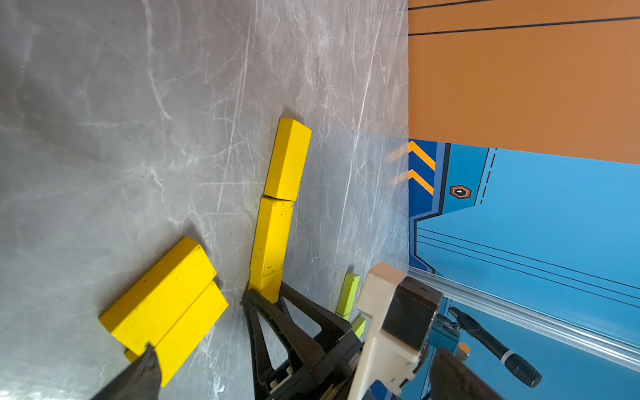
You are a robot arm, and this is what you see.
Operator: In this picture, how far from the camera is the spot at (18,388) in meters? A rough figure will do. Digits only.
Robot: 0.11
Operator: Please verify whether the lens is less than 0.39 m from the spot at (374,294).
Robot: yes
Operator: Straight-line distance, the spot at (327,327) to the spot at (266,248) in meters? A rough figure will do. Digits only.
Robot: 0.08
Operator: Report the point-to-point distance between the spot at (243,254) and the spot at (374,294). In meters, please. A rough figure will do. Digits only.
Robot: 0.10
